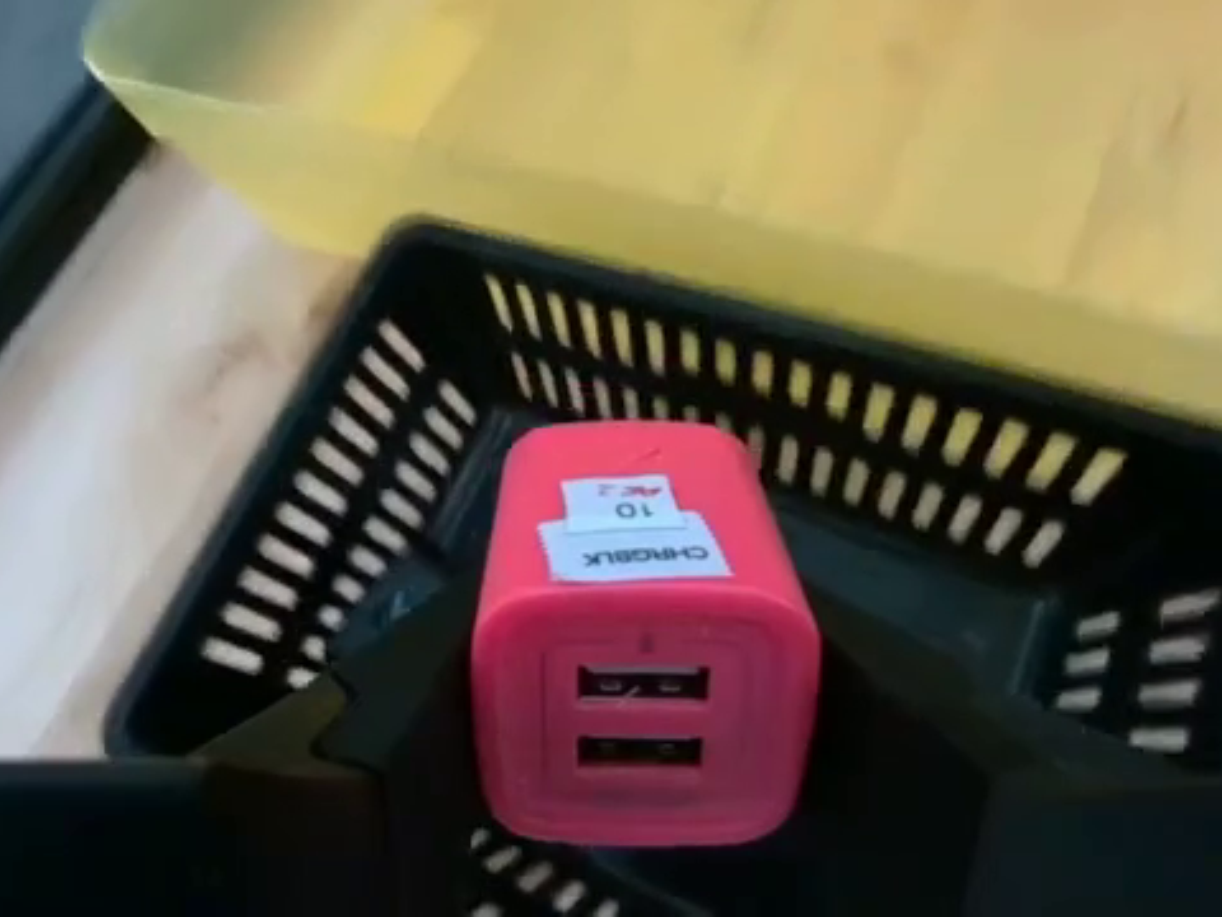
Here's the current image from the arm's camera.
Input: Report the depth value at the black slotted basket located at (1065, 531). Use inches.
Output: 5.6 in
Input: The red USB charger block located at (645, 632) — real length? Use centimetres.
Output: 5.0 cm
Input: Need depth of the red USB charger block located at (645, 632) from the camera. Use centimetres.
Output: 7.7 cm
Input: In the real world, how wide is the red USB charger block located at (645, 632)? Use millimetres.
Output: 33 mm
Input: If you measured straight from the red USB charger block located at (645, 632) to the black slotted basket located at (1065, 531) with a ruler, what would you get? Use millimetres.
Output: 102 mm
